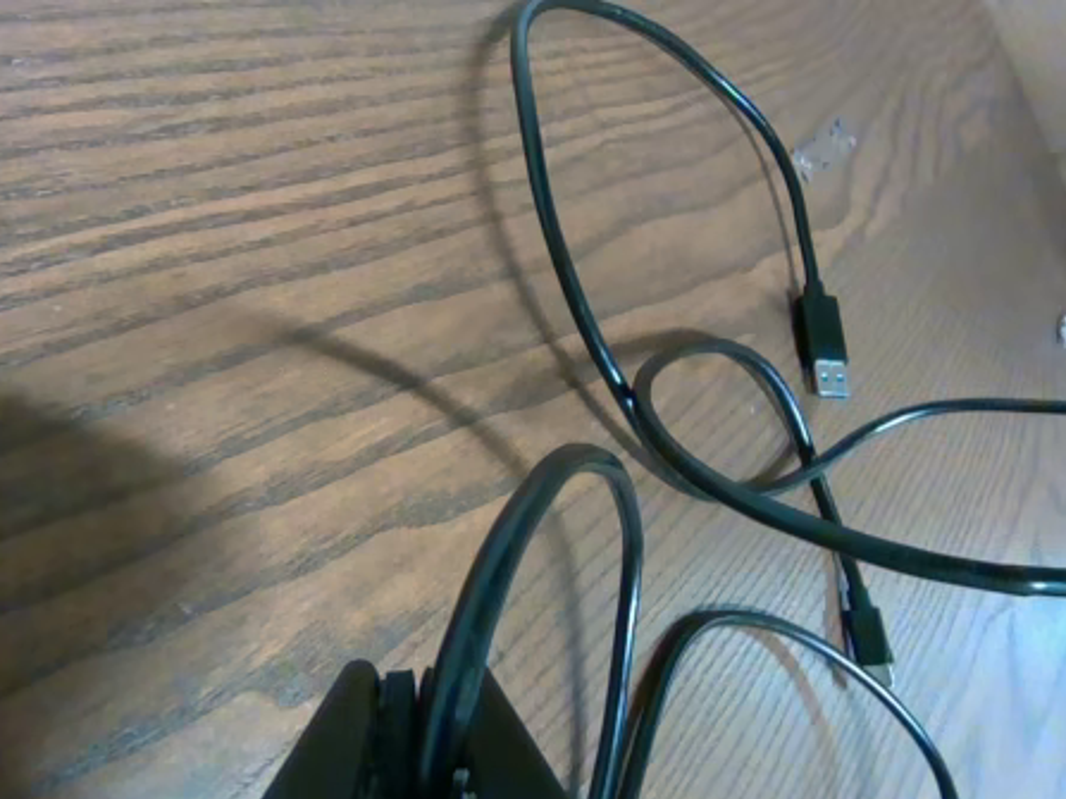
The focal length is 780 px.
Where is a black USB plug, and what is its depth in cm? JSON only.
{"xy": [819, 318], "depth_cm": 28.4}
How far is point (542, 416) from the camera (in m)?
0.191
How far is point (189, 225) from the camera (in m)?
0.146
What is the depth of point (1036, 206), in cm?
59.2
